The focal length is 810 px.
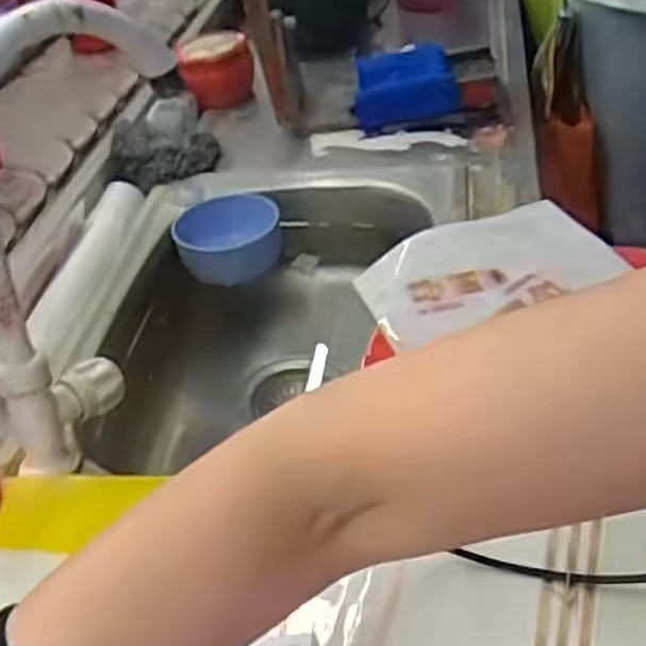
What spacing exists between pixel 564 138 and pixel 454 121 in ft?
0.704

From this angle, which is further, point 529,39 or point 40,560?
point 529,39

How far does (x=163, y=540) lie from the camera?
0.276m

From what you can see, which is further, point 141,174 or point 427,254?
point 141,174

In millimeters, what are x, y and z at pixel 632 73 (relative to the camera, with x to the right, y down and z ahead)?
(410, -330, 1056)

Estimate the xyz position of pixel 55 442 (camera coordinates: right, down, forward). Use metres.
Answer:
(-0.189, 0.085, 0.581)

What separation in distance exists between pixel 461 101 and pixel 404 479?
0.804 meters

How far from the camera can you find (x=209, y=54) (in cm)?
108.1

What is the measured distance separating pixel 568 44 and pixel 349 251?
1.336 ft

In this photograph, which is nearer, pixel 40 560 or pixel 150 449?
pixel 40 560

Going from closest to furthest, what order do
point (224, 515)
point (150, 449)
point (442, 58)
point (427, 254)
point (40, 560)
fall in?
point (224, 515), point (40, 560), point (427, 254), point (150, 449), point (442, 58)

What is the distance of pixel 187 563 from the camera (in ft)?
0.911

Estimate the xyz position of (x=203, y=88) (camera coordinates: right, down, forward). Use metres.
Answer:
(-0.159, -0.314, 1.107)

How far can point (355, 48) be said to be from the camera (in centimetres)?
132.7

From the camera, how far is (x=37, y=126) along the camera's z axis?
0.976 m

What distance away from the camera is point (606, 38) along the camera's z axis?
99.7cm

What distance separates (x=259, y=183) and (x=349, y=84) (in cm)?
24.2

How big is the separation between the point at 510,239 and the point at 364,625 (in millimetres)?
431

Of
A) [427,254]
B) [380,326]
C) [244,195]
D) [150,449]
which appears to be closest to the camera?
[380,326]

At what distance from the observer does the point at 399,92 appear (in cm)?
98.5

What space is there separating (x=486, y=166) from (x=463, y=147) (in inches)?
2.05

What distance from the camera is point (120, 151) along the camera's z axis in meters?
0.936

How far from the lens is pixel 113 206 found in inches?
32.83
